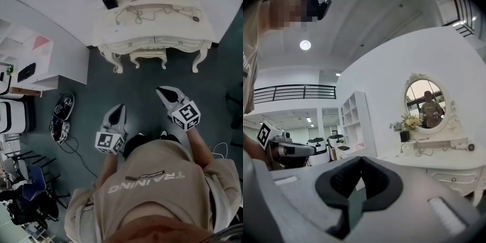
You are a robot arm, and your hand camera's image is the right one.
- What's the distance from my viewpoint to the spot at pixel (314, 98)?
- Around 300.7cm.
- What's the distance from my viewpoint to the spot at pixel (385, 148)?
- Around 133.2cm.
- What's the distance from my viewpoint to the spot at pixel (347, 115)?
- Around 205.2cm.
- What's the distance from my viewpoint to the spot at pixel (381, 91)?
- Around 127.9cm.
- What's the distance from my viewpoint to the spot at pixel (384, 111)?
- Around 127.0cm.
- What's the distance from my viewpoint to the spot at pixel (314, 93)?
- Around 312.7cm.
